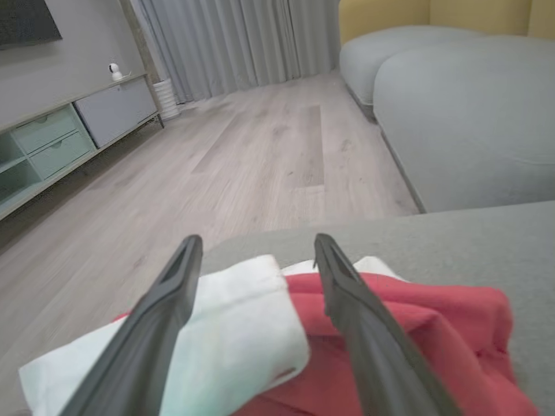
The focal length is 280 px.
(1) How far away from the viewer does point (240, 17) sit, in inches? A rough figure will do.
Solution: 120
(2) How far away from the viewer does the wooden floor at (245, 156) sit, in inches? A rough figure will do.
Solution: 63
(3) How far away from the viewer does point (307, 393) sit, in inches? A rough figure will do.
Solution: 4
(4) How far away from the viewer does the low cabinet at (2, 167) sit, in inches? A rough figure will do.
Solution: 49
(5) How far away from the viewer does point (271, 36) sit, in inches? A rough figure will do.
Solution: 122
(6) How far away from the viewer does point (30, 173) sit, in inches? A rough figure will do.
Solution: 55
